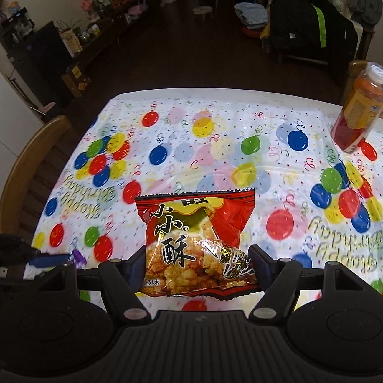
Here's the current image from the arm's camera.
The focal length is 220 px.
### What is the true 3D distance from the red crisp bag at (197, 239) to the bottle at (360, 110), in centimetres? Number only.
34.3

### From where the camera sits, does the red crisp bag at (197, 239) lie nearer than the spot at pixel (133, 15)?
yep

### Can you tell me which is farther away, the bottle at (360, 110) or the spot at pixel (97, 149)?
spot at pixel (97, 149)

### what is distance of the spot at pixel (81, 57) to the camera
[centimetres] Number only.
188.4

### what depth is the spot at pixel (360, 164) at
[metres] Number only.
0.331

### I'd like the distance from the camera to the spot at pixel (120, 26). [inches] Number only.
89.5

